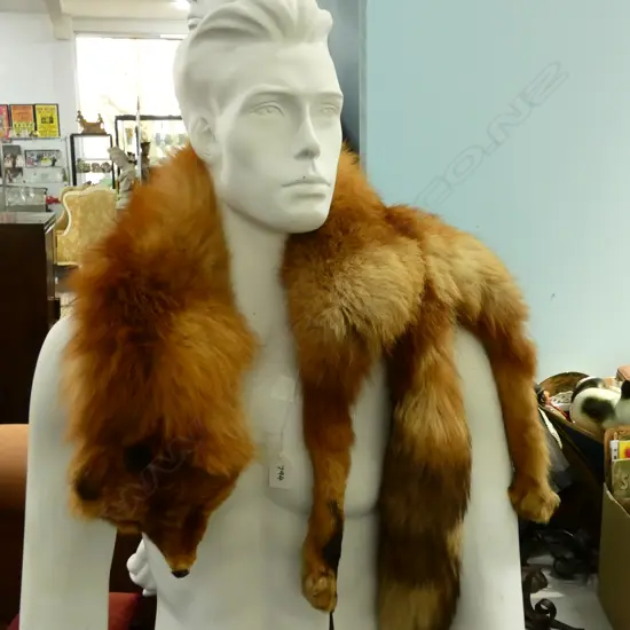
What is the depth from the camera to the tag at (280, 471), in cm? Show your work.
Edges: (280, 454), (280, 489)
Real span across the line of sight ~ 3.4 cm
Span in pixels = 489 - 454 = 35 px
Focal length ~ 870 px
Depth = focal length * real span / span in pixels = 870 * 3.4 / 35 = 84.5 cm
